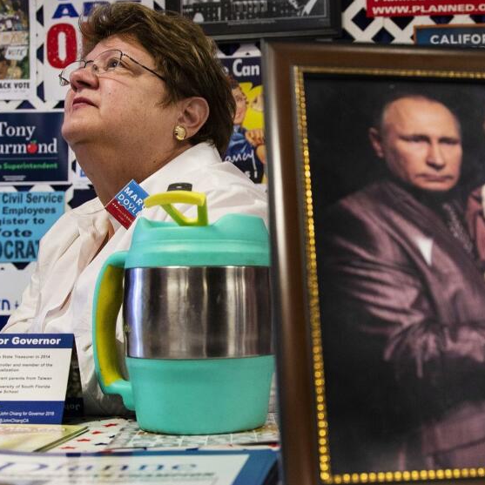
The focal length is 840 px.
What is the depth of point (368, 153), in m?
0.52
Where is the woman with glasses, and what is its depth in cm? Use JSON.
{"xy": [120, 143], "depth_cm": 120.3}
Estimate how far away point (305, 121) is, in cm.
51.6
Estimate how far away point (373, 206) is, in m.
0.51
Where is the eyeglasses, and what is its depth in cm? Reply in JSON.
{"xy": [102, 65], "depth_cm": 121.4}
